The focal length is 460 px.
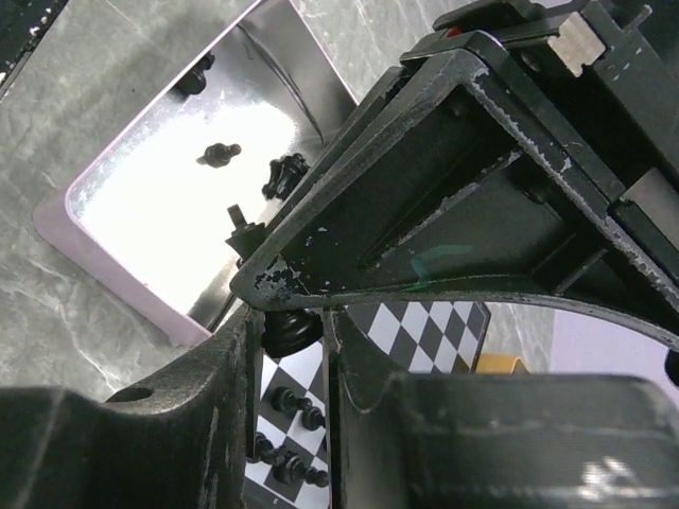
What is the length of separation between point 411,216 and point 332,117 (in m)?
0.238

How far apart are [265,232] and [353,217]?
0.030m

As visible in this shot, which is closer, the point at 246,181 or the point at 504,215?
the point at 504,215

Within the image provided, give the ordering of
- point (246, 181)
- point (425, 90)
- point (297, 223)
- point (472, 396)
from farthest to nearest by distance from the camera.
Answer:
point (246, 181), point (297, 223), point (425, 90), point (472, 396)

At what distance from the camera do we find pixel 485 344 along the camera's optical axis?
0.538 m

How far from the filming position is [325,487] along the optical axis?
312 millimetres

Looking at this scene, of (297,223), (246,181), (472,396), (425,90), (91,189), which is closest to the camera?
(472,396)

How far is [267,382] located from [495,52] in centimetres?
23.8

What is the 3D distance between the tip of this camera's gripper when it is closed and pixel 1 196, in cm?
15.5

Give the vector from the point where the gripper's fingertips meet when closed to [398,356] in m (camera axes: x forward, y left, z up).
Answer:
(0.236, -0.062, -0.067)

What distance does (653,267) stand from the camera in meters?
0.112

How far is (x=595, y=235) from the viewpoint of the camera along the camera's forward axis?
0.370 feet

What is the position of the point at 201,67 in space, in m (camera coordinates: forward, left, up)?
(0.271, 0.084, 0.113)

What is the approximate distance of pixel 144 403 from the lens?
2.33 inches

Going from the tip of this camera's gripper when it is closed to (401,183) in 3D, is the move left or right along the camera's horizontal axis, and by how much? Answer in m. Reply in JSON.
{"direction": "right", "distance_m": 0.029}

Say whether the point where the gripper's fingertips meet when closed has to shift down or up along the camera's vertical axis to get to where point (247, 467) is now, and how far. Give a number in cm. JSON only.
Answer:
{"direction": "down", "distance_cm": 2.8}

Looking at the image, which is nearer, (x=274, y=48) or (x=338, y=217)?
(x=338, y=217)

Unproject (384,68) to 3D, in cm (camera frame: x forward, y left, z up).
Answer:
(43.0, -4.1, 17.4)

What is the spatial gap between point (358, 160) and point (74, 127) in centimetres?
18.9

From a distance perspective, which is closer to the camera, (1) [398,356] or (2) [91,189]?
(2) [91,189]

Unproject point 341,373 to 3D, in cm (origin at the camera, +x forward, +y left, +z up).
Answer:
(8.5, 0.0, -2.2)

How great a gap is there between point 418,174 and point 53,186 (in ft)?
0.624

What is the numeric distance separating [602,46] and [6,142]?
233 millimetres

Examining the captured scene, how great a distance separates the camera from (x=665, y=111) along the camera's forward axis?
0.093 metres

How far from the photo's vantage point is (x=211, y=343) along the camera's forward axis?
0.333 ft

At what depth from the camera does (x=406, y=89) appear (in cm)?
10.3

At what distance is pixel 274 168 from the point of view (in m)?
0.317
